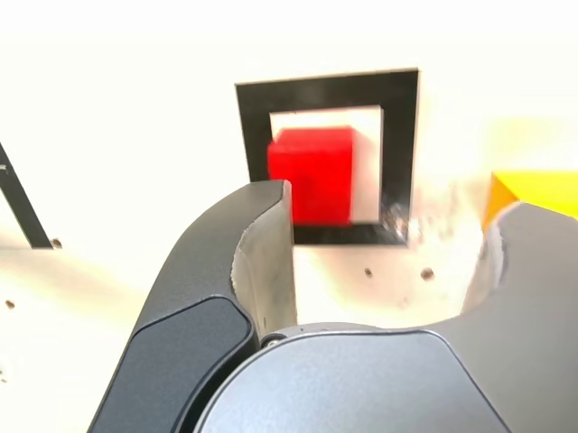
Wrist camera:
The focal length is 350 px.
camera to the red cube distance pls
I need it in metres.
roughly 0.165 m

Tell me how wide the red cube is. I need it in metres.
roughly 0.039 m

